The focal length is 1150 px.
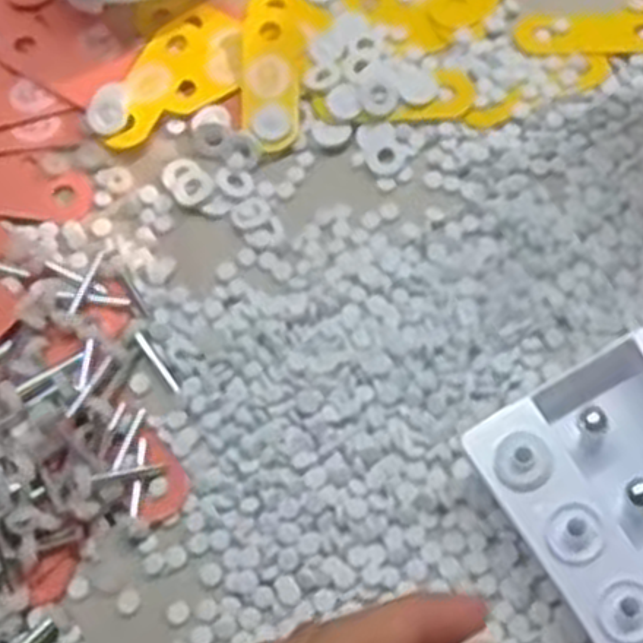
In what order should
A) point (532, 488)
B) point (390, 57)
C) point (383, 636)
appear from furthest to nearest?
point (390, 57) → point (532, 488) → point (383, 636)

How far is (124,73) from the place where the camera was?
0.47 metres

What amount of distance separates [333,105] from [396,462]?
14.6cm

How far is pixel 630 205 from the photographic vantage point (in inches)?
16.77

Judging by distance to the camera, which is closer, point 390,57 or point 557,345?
point 557,345

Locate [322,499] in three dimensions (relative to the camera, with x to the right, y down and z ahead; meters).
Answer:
(0.001, 0.060, 0.404)

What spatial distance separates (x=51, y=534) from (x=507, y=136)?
0.727 ft

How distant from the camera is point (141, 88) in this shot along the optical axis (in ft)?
1.53

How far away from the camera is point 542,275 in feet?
1.39

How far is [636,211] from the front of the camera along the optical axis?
0.42 m

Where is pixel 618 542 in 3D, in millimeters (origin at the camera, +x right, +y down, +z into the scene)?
(93, 69, 360)

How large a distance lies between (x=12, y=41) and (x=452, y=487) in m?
0.26

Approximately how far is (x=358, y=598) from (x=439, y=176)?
0.526 ft

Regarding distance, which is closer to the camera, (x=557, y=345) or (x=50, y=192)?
(x=557, y=345)

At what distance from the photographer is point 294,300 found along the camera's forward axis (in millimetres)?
432

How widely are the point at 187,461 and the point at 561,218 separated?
164mm

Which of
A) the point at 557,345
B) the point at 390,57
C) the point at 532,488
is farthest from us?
the point at 390,57

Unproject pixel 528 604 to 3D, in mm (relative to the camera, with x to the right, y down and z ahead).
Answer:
(68, 92, 386)

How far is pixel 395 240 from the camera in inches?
17.25

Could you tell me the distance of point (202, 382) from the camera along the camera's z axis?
1.391 feet

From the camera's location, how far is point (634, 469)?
0.39 meters

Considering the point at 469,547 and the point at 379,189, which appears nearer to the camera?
the point at 469,547

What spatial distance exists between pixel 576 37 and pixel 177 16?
0.551 feet
